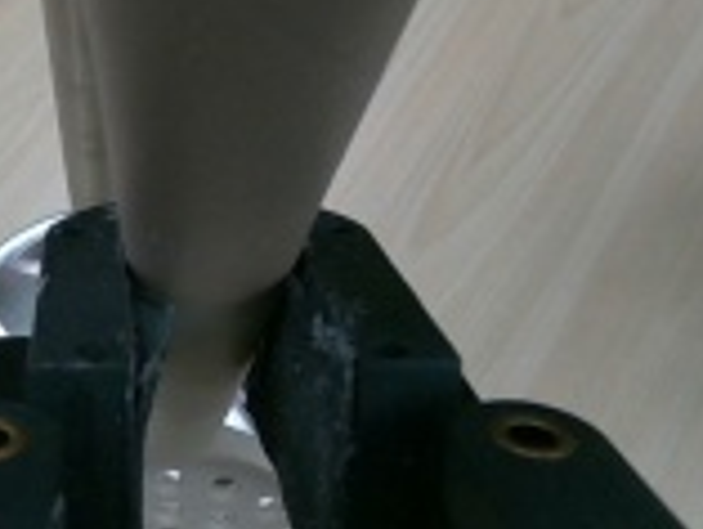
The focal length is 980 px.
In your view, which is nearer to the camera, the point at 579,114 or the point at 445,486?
the point at 445,486

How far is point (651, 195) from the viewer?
1.505 ft

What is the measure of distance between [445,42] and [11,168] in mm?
209

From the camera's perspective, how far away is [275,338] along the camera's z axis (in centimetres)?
10.6

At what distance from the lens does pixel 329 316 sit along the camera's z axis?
0.288 ft

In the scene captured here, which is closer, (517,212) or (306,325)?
(306,325)

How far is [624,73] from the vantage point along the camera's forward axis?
48.2 cm

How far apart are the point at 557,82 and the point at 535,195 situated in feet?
0.200

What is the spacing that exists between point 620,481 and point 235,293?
0.037m

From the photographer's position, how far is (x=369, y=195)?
0.431 metres

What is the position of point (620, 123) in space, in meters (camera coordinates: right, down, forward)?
(0.116, -0.064, 0.471)

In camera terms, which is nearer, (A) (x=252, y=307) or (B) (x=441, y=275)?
(A) (x=252, y=307)

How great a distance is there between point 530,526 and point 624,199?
0.403 m

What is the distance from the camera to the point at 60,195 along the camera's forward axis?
0.401 metres

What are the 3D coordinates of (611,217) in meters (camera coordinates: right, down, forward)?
(0.107, -0.021, 0.450)

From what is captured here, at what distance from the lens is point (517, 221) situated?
1.444ft

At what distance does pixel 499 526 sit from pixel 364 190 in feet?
1.205

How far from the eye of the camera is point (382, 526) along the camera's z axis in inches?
3.30

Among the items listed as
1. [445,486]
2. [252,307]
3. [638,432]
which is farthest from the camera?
[638,432]

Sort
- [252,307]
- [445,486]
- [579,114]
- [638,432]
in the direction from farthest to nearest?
[579,114], [638,432], [252,307], [445,486]

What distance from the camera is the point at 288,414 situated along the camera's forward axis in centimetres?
9.7

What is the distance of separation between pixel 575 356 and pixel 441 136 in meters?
0.109

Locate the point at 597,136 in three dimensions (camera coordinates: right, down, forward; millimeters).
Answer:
(105, -57, 466)
